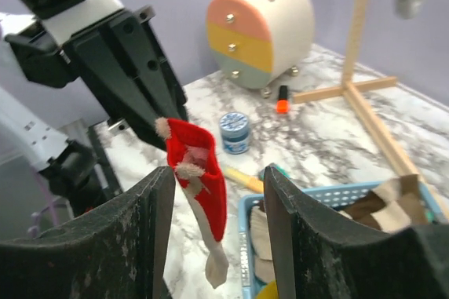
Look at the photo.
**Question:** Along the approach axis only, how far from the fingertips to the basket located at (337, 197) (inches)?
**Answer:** Something like 6.5 in.

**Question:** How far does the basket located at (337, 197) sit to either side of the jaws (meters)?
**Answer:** 0.187 m to the right or so.

